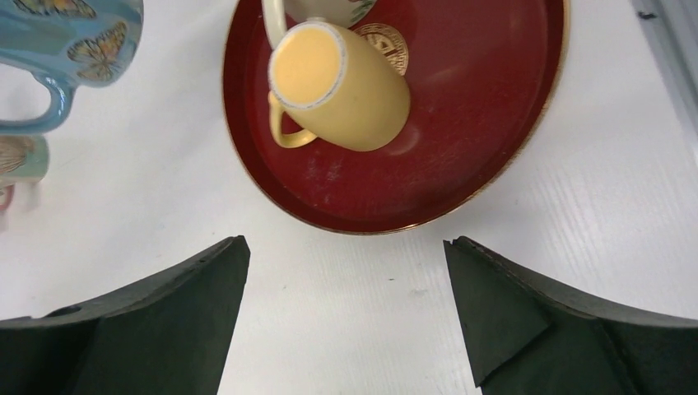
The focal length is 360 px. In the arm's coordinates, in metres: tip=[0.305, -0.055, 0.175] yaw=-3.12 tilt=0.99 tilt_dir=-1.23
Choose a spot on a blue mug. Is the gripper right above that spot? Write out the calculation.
Blue mug: pixel (68, 39)
Where the gripper would land: (432, 228)
Gap right in the picture: about -0.170 m
Gap up in the picture: about 0.115 m
Picture right, in the arm's axes = (cos(yaw), sin(yaw)) = (cos(-3.12), sin(-3.12)) = (-1.000, -0.022)
Picture up, in the arm's axes = (-sin(yaw), cos(yaw)) = (0.022, -1.000)
Move = gap right * picture right + gap up * picture up = -0.170 * (-1.000, -0.022) + 0.115 * (0.022, -1.000) = (0.173, -0.111) m
Goal = tip + move = (0.305, -0.055) + (0.173, -0.111) = (0.478, -0.166) m
Length of the move = sqrt(0.173^2 + (-0.111)^2) = 0.206 m
Lined up (within 0.02 m)? 0.206 >= 0.02, so no
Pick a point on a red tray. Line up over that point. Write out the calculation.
Red tray: pixel (486, 45)
Where the gripper would land: (432, 228)
Gap right in the picture: about 0.045 m
Gap up in the picture: about 0.143 m
Picture right, in the arm's axes = (cos(yaw), sin(yaw)) = (cos(-3.12), sin(-3.12)) = (-1.000, -0.022)
Picture up, in the arm's axes = (-sin(yaw), cos(yaw)) = (0.022, -1.000)
Move = gap right * picture right + gap up * picture up = 0.045 * (-1.000, -0.022) + 0.143 * (0.022, -1.000) = (-0.042, -0.144) m
Goal = tip + move = (0.305, -0.055) + (-0.042, -0.144) = (0.263, -0.199) m
Length of the move = sqrt((-0.042)^2 + (-0.144)^2) = 0.150 m
Already lined up (within 0.02 m)? 0.150 >= 0.02, so no
